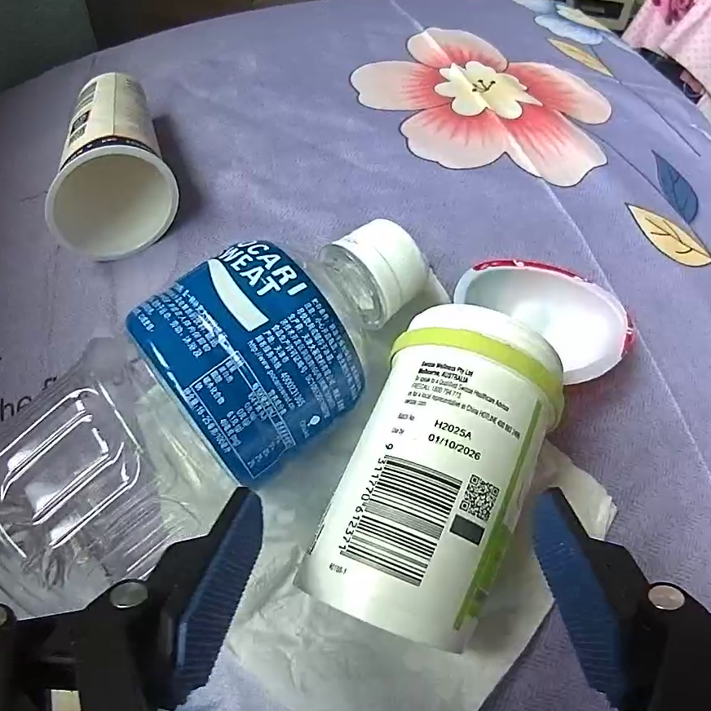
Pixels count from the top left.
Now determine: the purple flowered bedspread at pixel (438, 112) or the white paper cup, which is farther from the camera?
Farther: the purple flowered bedspread
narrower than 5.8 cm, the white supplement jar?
Yes
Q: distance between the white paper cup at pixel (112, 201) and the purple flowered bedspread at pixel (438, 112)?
~18.0 cm
